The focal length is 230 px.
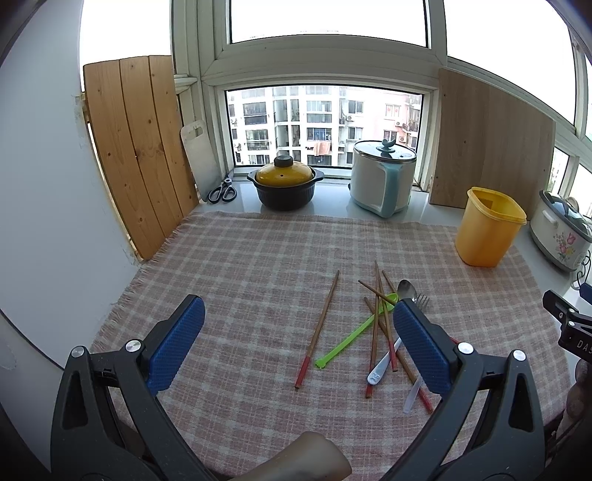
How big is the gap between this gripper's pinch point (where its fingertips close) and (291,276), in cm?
27.7

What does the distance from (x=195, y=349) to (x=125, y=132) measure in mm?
424

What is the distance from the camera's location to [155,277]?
1.314ft

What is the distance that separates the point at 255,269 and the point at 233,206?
265mm

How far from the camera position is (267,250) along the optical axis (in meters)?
0.461

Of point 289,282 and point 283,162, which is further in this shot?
point 283,162

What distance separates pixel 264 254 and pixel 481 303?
44.6 cm

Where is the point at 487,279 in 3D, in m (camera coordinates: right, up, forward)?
(0.406, -0.098, 0.350)

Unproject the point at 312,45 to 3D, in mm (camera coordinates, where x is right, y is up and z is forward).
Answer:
(43, 511, 461)

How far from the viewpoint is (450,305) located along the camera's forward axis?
32.1 centimetres

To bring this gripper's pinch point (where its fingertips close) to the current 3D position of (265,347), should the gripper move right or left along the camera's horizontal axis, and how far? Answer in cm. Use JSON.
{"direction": "left", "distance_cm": 4.4}

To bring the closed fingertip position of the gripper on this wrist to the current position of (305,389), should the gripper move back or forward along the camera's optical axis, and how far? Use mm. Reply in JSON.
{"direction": "forward", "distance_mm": 113}

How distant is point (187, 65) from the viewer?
485 millimetres

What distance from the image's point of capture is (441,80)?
42.1 centimetres

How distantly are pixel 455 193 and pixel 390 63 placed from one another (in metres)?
0.423

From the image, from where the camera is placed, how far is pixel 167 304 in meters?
0.349

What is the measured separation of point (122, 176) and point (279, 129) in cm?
50.8

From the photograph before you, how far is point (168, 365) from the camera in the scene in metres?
0.068

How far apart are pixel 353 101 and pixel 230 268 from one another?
1.924ft

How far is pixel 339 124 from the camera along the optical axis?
2.150 ft

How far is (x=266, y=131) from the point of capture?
0.704 metres

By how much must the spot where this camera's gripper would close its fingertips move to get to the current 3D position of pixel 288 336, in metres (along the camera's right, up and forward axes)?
(-0.012, -0.115, 0.178)

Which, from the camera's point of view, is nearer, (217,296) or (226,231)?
(217,296)

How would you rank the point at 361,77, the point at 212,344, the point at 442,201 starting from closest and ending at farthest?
the point at 212,344 → the point at 361,77 → the point at 442,201

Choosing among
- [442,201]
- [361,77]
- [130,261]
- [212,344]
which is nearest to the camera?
[212,344]

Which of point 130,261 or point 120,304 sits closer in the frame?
point 120,304

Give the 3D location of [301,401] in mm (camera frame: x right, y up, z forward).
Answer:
(6, -211, 230)
